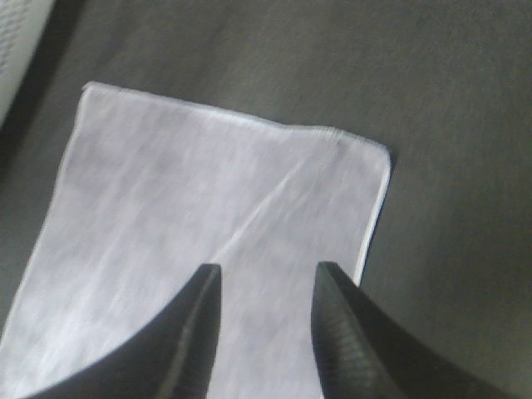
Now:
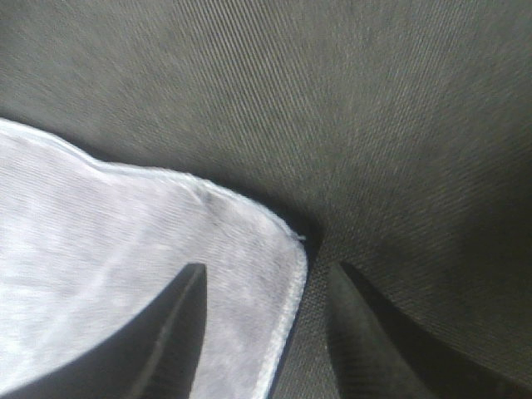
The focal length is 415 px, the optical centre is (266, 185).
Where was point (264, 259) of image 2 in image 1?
[361, 162]
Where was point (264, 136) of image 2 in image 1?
[359, 105]
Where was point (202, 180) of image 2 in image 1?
[328, 127]
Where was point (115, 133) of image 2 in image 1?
[281, 108]
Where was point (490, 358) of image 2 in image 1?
[474, 198]
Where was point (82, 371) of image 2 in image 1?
on the gripper
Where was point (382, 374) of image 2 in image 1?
on the gripper
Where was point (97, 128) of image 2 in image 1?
[272, 106]
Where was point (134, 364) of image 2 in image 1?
on the gripper
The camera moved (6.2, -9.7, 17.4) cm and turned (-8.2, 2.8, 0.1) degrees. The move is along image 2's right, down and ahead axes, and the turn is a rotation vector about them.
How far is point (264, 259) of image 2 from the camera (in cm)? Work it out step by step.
Match in image 1: (361, 162)
Lens distortion: small
Without the rotation = (361, 162) rotated by (8.2, -2.8, -0.1) degrees = (341, 102)
Shift in y = 102 − 259 = -157 px
Pixels from centre = 102 − 185 = -83 px
Depth = (focal length × move down − pixels from centre × move ahead) ÷ shift = (415 × (-9.7) − (-83) × 17.4) ÷ (-157) = (-4025.5 − (-1444.2)) ÷ (-157) = -2581.3 ÷ (-157) = 16.4 cm
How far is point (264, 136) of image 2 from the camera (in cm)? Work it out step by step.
Match in image 1: (359, 105)
Lens distortion: small
Without the rotation = (359, 105) rotated by (8.2, -2.8, -0.1) degrees = (341, 42)
Shift in y = 42 − 136 = -94 px
Pixels from centre = 42 − 185 = -143 px
Depth = (focal length × move down − pixels from centre × move ahead) ÷ shift = (415 × (-9.7) − (-143) × 17.4) ÷ (-94) = (-4025.5 − (-2488.2)) ÷ (-94) = -1537.3 ÷ (-94) = 16.4 cm
